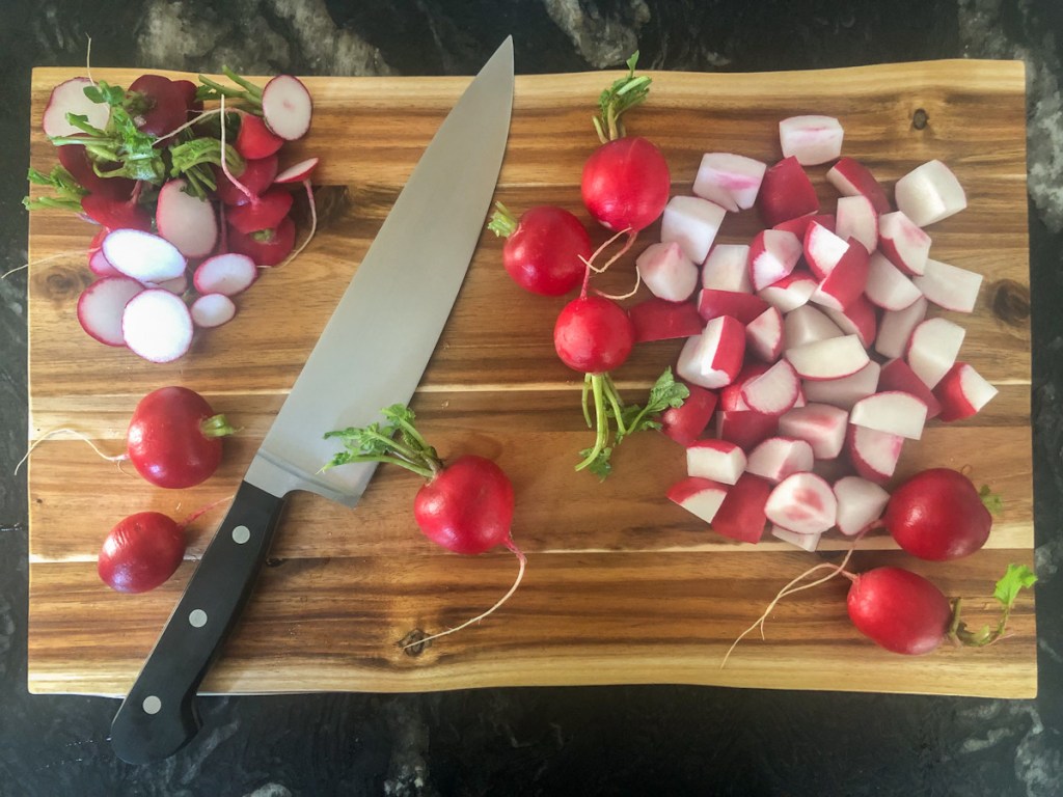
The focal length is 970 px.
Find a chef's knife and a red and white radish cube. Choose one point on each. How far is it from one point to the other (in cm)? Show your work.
Chef's knife: at (334, 400), depth ≈ 40.0 cm
Red and white radish cube: at (729, 180), depth ≈ 40.7 cm
Offset across the image ≈ 18.8 cm
Depth offset = 40.7 - 40.0 = 0.7 cm
Straight-line distance = √(offset across the image² + depth offset²) = √(18.8² + 0.7²) = 18.8 cm
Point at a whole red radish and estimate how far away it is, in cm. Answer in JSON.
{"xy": [937, 516], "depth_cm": 38.5}
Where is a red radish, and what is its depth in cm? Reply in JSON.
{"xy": [175, 438], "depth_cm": 38.9}
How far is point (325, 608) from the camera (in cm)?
40.8
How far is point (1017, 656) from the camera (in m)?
0.407
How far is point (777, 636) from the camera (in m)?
0.407
